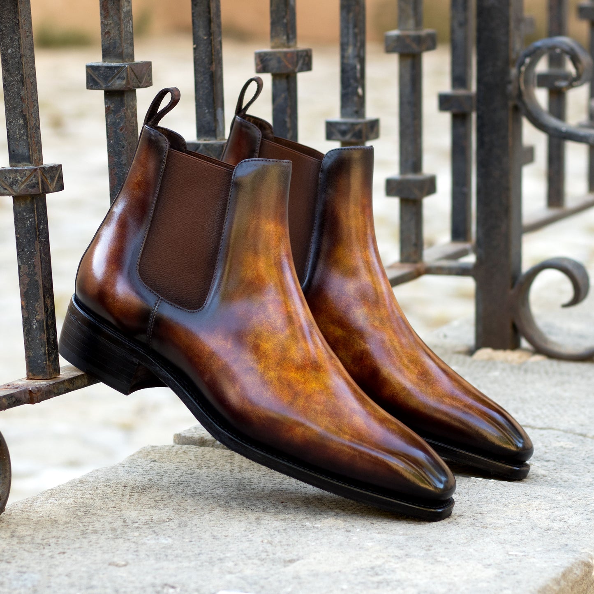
Camera distance of the boot vamp near (296, 394)?
a: 1.764 meters b: 0.848 meters c: 0.407 meters
b
How much does the boot pull tab loop near (157, 103) measure along its longest side?
a: 0.071 meters b: 0.033 meters c: 0.153 meters
b
Sanity check: how long is the boot leather sole near (153, 372) really?
a: 0.462 meters b: 0.281 meters
b
From the image, estimate how long the boot vamp near (296, 394) really is.
a: 0.217 meters b: 0.113 meters
a
